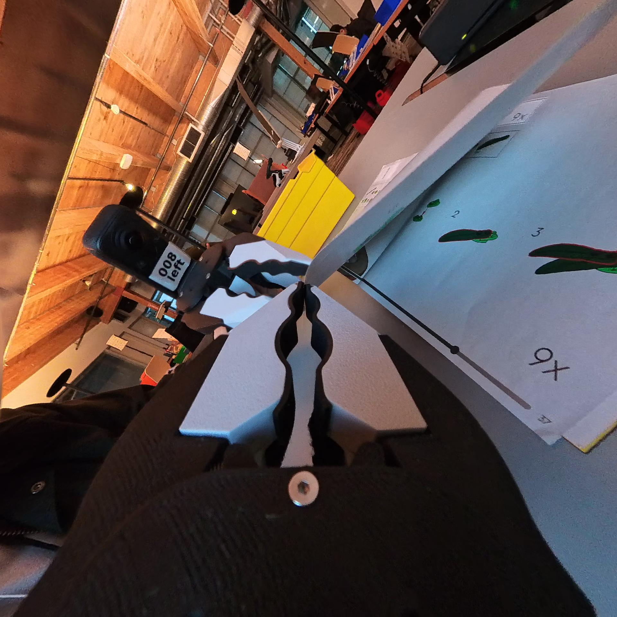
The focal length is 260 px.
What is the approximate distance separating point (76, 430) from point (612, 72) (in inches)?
24.10

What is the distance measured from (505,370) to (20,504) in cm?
46.5

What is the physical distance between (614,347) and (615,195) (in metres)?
0.074

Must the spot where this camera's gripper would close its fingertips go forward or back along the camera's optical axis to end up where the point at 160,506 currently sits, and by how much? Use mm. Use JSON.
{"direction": "back", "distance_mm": 105}

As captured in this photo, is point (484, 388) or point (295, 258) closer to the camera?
point (484, 388)

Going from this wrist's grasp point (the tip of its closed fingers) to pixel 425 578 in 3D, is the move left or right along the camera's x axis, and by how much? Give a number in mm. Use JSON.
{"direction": "right", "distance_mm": 20}

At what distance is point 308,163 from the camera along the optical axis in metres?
0.522

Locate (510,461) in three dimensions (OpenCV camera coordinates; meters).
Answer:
(0.080, 0.061, 0.103)

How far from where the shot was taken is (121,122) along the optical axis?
4418 mm

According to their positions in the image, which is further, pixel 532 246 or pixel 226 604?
pixel 532 246

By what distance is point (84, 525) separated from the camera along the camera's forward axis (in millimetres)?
49

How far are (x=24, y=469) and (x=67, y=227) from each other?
5.519 meters

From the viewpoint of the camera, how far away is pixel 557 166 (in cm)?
14.6

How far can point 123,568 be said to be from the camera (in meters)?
0.041

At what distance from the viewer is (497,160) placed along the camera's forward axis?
18.9 centimetres

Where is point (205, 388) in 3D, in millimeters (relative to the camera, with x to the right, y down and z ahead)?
(-30, 23, 75)

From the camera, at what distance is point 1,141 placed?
7.492 feet

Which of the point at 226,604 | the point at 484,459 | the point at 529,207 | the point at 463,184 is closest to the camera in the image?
the point at 226,604

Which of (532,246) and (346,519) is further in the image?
(532,246)

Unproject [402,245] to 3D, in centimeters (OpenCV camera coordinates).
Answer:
(8.8, -5.9, 24.2)

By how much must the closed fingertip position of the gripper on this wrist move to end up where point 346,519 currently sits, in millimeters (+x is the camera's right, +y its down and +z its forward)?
(8, 51, -107)

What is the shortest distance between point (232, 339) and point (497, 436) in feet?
0.386

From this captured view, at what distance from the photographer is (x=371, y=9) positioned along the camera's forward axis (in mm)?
3399

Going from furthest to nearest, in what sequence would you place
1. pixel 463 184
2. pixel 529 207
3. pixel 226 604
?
pixel 463 184 > pixel 529 207 > pixel 226 604

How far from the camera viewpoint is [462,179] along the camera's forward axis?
0.213 metres

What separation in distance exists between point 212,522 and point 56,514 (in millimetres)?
399

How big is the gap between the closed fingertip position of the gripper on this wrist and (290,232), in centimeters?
33.0
